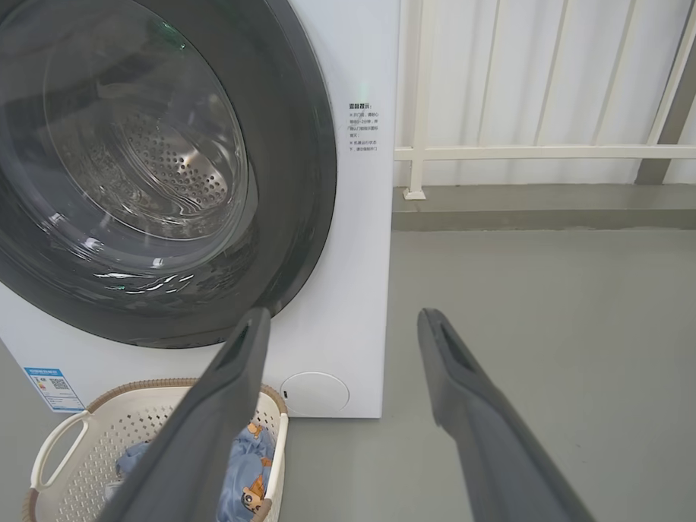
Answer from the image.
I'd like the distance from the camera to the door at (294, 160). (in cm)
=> 34.1 centimetres
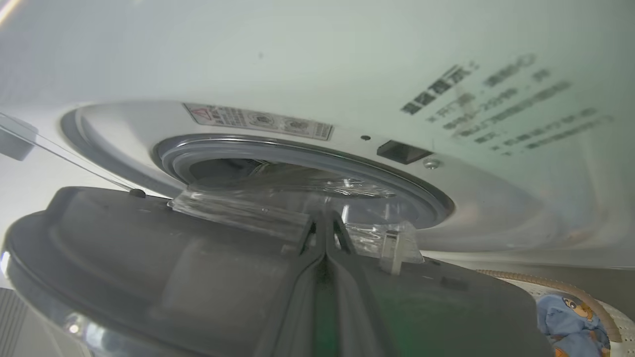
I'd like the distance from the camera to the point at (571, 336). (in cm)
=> 33.3 centimetres
